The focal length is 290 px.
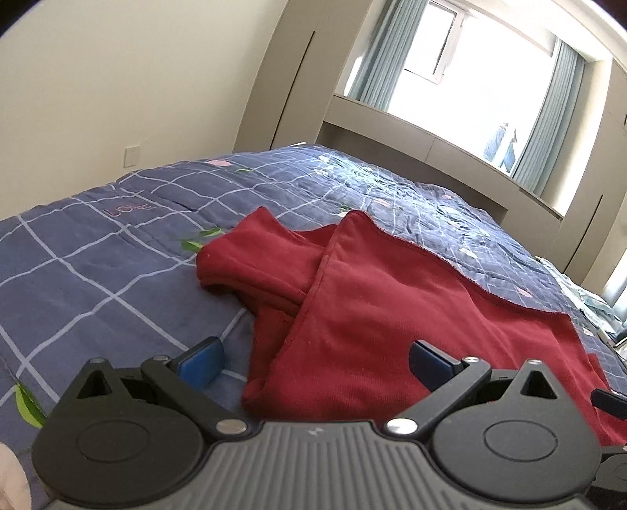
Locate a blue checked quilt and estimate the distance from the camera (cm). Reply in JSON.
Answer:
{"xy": [98, 266], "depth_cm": 15.4}

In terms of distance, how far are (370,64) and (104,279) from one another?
2.340 meters

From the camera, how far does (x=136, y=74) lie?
0.771 meters

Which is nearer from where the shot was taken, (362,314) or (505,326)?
(362,314)

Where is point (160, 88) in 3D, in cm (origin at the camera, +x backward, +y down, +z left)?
(-94.3, -79.8, 68.5)

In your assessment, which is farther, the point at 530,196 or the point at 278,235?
the point at 530,196

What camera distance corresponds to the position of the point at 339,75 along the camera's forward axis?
4.989 feet

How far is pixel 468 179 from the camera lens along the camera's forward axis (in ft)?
5.352

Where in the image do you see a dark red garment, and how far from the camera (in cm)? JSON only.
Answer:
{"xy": [391, 305], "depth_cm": 20.9}

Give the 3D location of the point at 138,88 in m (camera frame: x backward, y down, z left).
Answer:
(-0.827, -0.737, 0.719)

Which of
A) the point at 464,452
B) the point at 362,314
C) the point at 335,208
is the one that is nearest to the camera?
the point at 464,452

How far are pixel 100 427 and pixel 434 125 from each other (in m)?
2.544

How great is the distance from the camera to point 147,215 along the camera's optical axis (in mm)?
235

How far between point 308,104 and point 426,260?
5.572ft

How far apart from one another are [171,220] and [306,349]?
183 millimetres

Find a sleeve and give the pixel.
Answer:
(250, 258)

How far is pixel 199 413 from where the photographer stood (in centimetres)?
6.4

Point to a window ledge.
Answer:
(450, 153)

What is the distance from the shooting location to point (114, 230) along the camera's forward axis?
0.196m

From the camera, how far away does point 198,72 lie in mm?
1099

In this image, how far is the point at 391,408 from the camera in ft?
0.449

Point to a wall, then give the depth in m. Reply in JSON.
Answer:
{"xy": [116, 86], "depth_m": 0.720}
